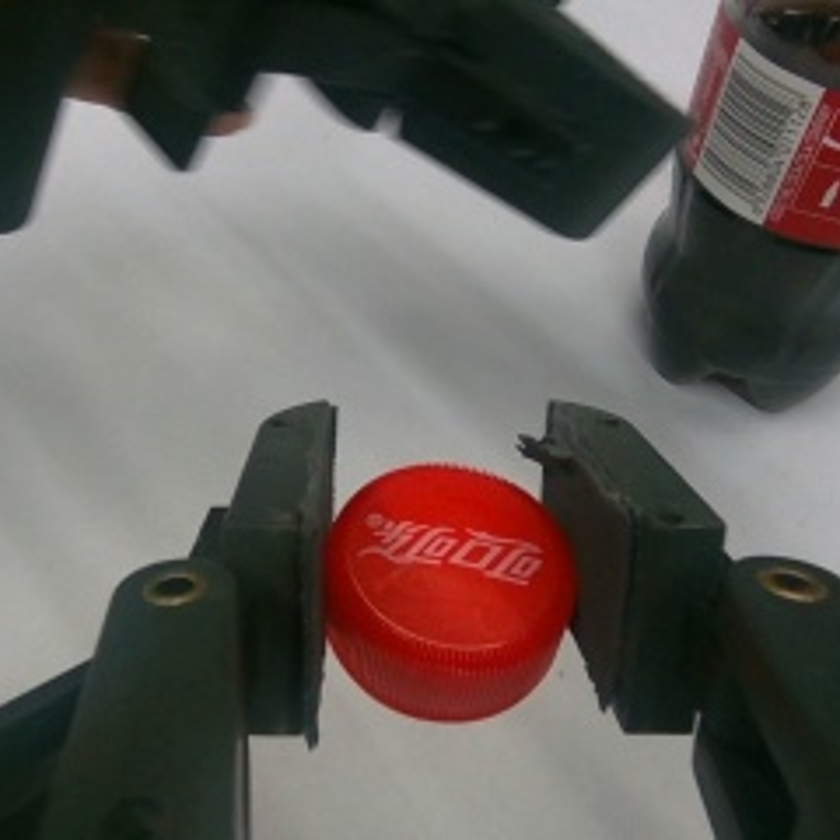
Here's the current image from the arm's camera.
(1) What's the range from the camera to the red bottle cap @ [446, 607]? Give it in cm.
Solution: 7.2 cm.
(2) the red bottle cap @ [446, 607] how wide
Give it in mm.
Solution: 25 mm.
